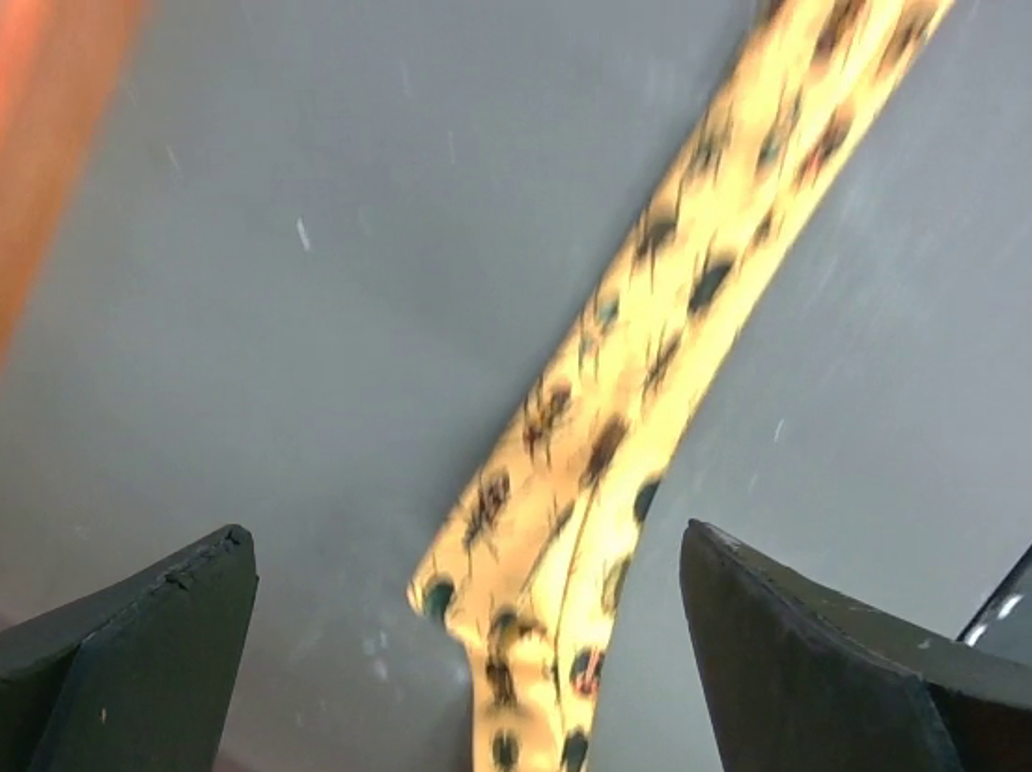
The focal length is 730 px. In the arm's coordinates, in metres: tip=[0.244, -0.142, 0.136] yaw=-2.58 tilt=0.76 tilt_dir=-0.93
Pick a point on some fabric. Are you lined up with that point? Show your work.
Fabric: pixel (521, 573)
Going straight down, the gripper lands at: (491, 464)
Gap right in the picture ≈ 0.010 m
Gap up in the picture ≈ -0.040 m
Picture right, in the arm's axes = (cos(yaw), sin(yaw)) = (cos(-2.58), sin(-2.58)) = (-0.846, -0.533)
Picture up, in the arm's axes = (-sin(yaw), cos(yaw)) = (0.533, -0.846)
Move = gap right * picture right + gap up * picture up = 0.010 * (-0.846, -0.533) + (-0.040) * (0.533, -0.846) = (-0.030, 0.029) m
Goal = tip + move = (0.244, -0.142) + (-0.030, 0.029) = (0.214, -0.113) m
Length of the move = sqrt((-0.030)^2 + 0.029^2) = 0.042 m
Lined up (within 0.02 m)? 0.042 >= 0.02, so no
